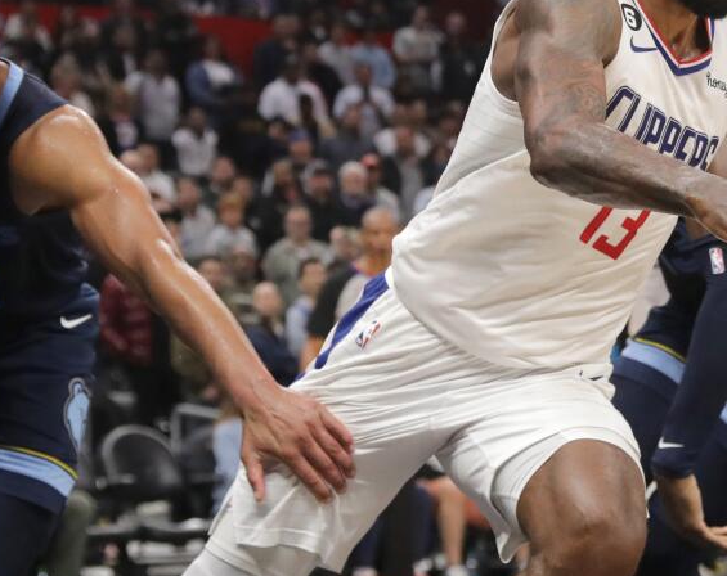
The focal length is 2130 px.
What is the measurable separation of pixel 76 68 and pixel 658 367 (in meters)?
10.7

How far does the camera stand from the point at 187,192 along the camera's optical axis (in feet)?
45.5

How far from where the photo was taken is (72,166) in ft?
13.7

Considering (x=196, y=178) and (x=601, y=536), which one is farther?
(x=196, y=178)

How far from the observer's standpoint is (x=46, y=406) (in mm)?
4453

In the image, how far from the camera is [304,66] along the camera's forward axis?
18103mm

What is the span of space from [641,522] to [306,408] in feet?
2.06

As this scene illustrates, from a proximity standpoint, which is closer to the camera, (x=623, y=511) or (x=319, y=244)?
(x=623, y=511)

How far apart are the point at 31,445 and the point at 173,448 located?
7.38m

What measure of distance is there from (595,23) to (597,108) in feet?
0.85

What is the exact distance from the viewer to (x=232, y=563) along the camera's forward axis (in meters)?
3.96

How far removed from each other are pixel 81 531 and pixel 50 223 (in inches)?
252

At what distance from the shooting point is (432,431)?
3978 mm

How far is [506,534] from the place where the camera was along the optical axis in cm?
401

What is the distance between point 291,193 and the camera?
14844 mm

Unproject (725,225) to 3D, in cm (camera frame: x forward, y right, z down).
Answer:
(318, 54, -9)

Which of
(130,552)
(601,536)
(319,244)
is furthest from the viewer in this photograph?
(319,244)

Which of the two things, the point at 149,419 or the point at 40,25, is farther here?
the point at 40,25

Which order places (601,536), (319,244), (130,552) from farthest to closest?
(319,244)
(130,552)
(601,536)

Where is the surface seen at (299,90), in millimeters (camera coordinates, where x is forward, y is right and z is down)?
(17545, -524, -1612)

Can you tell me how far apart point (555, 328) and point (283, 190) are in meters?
10.9

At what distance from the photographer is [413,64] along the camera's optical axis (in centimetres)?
1952

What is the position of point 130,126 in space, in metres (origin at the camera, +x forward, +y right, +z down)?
(15.72, -1.70, -1.18)
